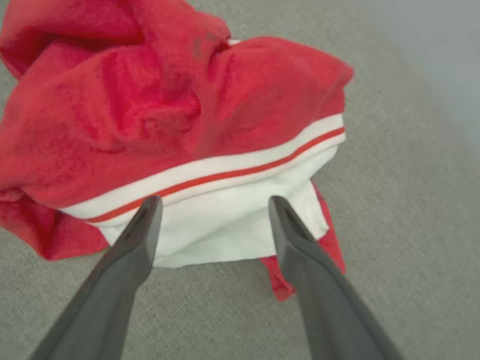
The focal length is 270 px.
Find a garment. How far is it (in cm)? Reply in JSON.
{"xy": [147, 104], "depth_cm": 11.5}
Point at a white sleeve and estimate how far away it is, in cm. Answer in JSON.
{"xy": [217, 229], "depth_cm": 14.0}
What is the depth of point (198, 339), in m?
0.17
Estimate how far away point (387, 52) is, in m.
0.25
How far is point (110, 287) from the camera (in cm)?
7.2
